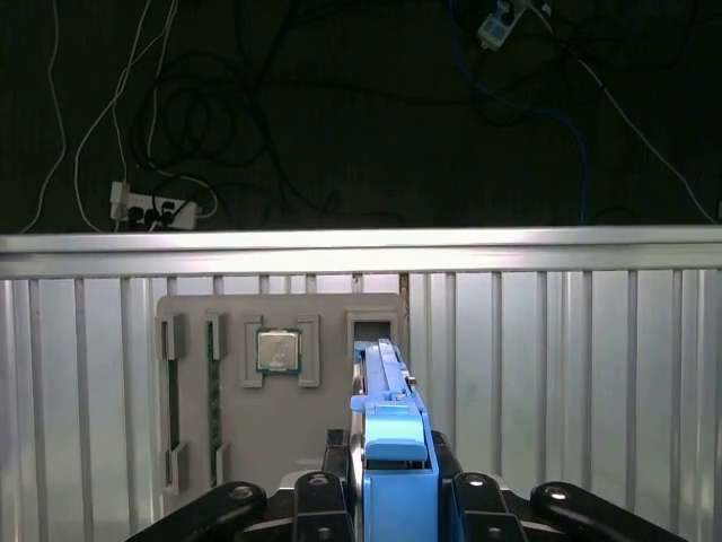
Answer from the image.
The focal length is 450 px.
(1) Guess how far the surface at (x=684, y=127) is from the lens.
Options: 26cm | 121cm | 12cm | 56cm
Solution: 121cm
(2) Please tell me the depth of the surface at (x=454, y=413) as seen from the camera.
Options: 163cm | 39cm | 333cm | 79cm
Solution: 39cm
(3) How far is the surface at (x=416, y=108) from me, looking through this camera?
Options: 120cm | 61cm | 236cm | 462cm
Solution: 120cm
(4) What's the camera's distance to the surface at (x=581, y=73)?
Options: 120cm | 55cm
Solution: 120cm
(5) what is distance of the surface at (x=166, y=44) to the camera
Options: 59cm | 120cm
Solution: 120cm
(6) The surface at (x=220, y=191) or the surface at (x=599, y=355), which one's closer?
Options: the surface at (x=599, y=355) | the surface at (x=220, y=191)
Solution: the surface at (x=599, y=355)
